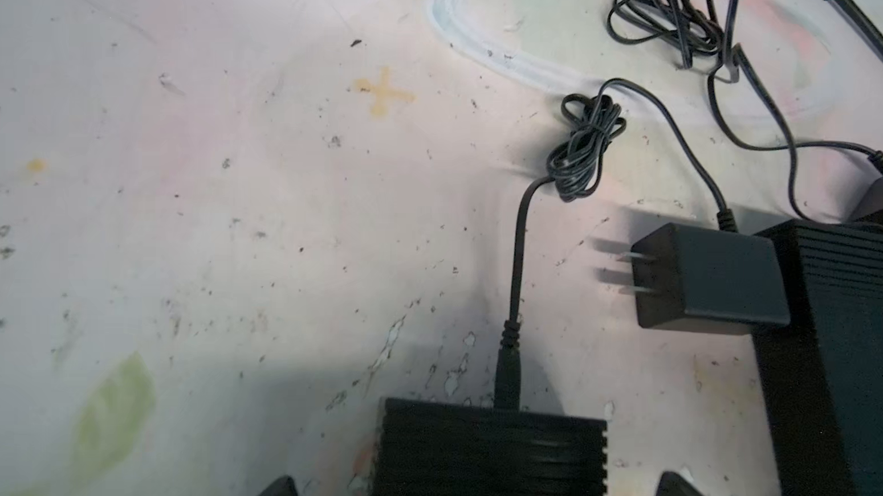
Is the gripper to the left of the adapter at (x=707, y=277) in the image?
yes
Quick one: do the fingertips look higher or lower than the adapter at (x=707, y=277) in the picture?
lower
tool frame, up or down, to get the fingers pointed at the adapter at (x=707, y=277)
up
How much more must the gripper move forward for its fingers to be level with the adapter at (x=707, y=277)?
63 millimetres
